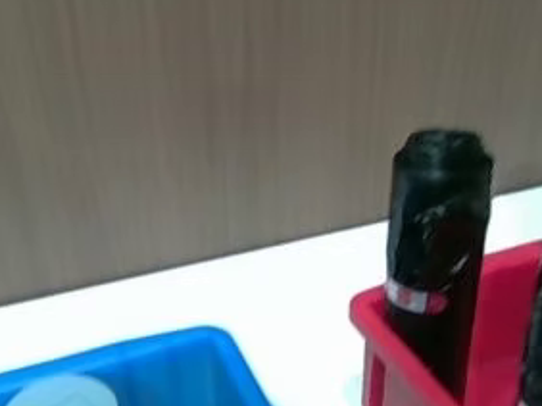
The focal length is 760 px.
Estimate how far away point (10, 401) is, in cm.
33.9
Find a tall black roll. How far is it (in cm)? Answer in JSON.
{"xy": [443, 166], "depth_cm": 30.7}
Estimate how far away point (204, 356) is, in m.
0.363
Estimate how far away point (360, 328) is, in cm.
36.3
